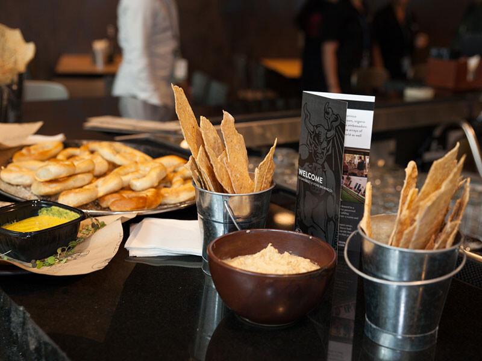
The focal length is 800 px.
Q1. Could you tell me how far apart the menu brochure at pixel <332, 163> and the small metal bucket at pixel <403, 308> really are? Round it. Answer in a sentence.
A1. I'd say 23 centimeters.

Q2. The brown ceramic bowl at pixel <270, 287> and pixel <341, 223>: distance? Round it. Answer in a sentence.
A2. It comes to 23 centimeters.

Q3. distance camera the small metal bucket at pixel <403, 308>
Round it. Answer in a sentence.
A3. The depth is 86 centimeters.

Q4. What's the z-distance of the menu brochure at pixel <332, 163> from the camera? Round it. Tell me briefly.
A4. Approximately 102 centimeters.

Q5. Not the pixel distance, the real one: how far is pixel <209, 138> from pixel <321, 174>? Round it. Tell me briefly.
A5. Best guess: 15 centimeters.

